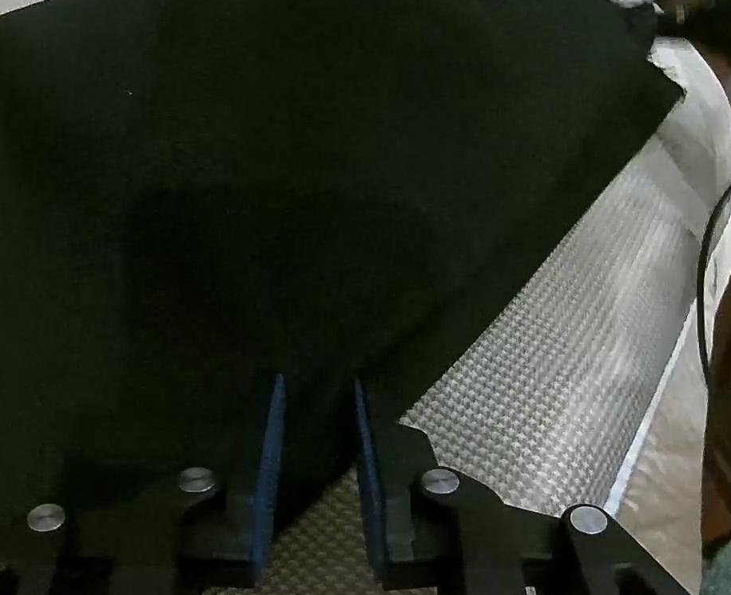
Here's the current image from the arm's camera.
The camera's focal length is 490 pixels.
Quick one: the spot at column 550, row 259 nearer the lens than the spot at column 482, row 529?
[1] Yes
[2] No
[2] No
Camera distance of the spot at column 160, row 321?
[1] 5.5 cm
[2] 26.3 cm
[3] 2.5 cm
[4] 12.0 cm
[4] 12.0 cm
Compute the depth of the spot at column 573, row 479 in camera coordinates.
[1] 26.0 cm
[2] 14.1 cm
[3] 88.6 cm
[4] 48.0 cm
[2] 14.1 cm
